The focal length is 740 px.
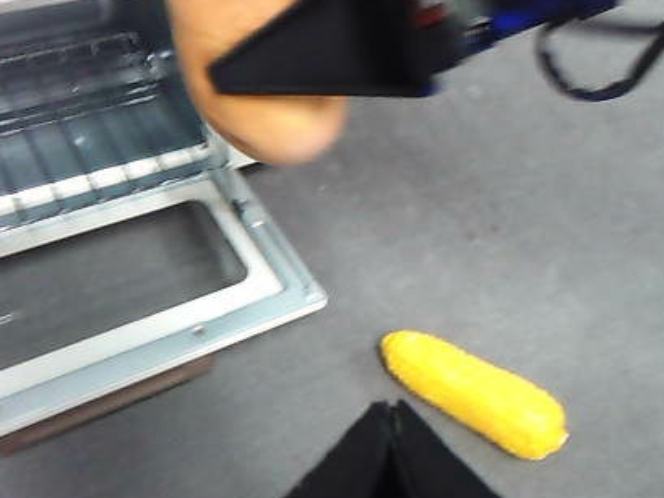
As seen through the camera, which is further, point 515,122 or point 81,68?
point 515,122

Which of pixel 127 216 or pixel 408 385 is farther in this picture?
pixel 127 216

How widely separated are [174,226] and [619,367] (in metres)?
0.354

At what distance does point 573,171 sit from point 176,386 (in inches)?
15.67

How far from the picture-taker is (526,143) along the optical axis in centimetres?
67.9

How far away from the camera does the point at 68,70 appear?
612 millimetres

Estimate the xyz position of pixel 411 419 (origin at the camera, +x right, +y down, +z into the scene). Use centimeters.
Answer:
(1.3, 2.9, 12.2)

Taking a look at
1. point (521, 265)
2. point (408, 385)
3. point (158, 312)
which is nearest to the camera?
point (408, 385)

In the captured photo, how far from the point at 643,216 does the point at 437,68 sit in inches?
17.07

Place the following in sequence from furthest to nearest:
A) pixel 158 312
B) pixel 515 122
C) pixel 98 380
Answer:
pixel 515 122 > pixel 158 312 > pixel 98 380

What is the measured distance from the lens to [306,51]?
28.8 cm

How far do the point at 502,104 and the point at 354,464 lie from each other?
2.146 ft

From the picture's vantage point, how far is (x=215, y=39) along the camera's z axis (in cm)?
30.1

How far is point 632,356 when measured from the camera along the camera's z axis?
21.26 inches

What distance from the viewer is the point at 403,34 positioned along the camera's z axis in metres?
0.268

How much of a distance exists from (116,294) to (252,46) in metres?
0.294

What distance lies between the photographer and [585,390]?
1.697ft

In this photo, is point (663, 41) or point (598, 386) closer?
point (663, 41)

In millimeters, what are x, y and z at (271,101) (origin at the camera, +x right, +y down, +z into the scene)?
(-24, -61, 309)

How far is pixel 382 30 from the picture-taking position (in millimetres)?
273

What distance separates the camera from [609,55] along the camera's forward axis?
2.555 feet

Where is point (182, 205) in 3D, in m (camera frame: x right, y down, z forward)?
(-0.117, -0.034, 0.594)

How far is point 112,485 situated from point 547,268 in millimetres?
359
